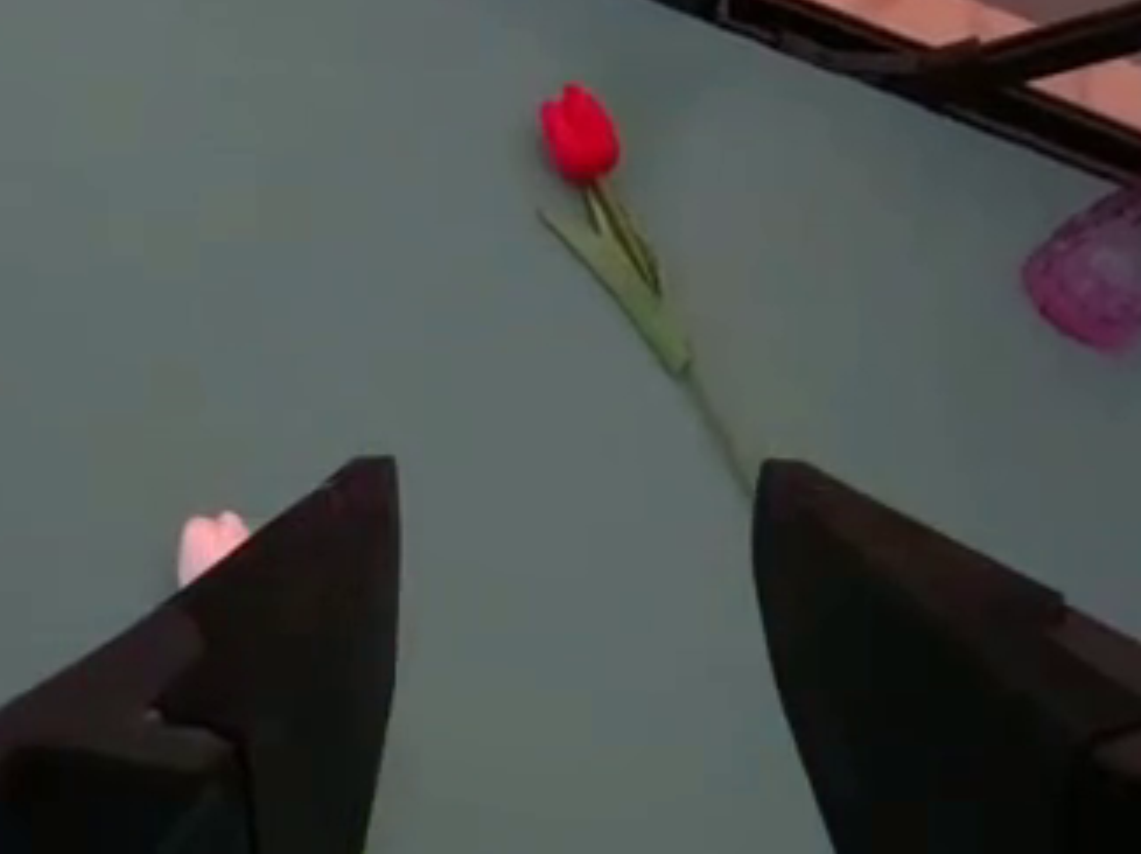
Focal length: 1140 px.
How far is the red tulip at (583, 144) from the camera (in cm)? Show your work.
Real size ≈ 4.6 cm
Opposite edges: (559, 96), (600, 177)
Size in pixels = √((600 − 559)² + (177 − 96)²) = 91 px
Depth = focal length × real size / size in pixels = 1140 × 4.6 / 91 = 57.6 cm
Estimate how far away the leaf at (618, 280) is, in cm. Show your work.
Real size ≈ 8.6 cm
Opposite edges: (570, 221), (688, 365)
Size in pixels = √((688 − 570)² + (365 − 221)²) = 186 px
Depth = focal length × real size / size in pixels = 1140 × 8.6 / 186 = 52.7 cm
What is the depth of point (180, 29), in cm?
53.4
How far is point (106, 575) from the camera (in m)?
0.377
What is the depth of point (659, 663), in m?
0.411
